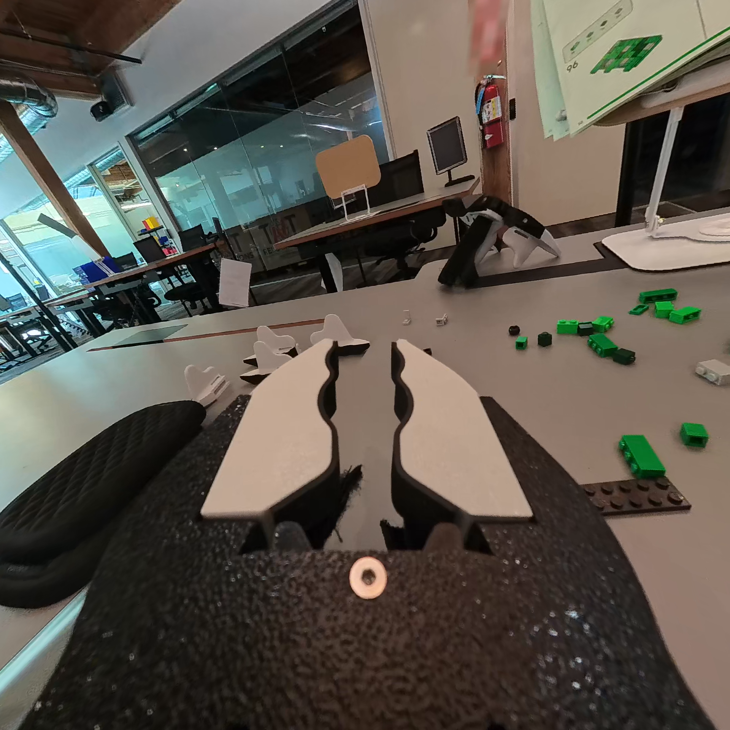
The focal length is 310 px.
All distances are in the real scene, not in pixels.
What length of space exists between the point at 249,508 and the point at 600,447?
0.200 meters

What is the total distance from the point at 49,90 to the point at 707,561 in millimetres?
5818

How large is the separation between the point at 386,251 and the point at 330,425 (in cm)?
222.4

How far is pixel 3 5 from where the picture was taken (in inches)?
103.86

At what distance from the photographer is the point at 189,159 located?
429.7 cm

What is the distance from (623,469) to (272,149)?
15.912 feet

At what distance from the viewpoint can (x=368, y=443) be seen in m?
0.234

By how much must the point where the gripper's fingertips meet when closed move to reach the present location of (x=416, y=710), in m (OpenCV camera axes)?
(0.006, 0.052, -0.106)

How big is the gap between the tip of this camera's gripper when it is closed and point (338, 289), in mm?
2353

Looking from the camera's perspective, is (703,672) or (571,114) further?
(571,114)

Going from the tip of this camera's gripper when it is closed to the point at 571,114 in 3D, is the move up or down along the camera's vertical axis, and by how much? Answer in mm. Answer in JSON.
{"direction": "up", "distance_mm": 252}

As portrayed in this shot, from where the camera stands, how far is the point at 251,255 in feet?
16.331

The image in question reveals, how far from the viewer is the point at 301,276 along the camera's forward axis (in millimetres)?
4713

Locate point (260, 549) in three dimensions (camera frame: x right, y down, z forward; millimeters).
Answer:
(-22, 39, 64)

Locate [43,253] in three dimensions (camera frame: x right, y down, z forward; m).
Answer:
(-4.890, -1.705, 4.664)

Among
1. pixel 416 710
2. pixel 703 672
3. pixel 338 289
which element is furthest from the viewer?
pixel 338 289

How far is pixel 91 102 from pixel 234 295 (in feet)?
13.059

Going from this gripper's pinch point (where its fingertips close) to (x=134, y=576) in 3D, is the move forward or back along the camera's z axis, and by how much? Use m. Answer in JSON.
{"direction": "back", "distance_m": 0.091}

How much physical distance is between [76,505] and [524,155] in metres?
3.953

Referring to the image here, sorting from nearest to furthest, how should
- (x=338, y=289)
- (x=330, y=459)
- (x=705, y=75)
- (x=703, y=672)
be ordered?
(x=330, y=459) < (x=703, y=672) < (x=705, y=75) < (x=338, y=289)

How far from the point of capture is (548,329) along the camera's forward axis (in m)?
0.298

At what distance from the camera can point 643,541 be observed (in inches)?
5.35

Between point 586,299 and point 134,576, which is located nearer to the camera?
point 134,576

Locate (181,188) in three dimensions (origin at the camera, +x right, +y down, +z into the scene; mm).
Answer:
(-2756, -2653, 4592)

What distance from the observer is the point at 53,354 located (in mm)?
4674

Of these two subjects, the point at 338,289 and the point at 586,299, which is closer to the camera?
the point at 586,299

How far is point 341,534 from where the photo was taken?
0.178 m
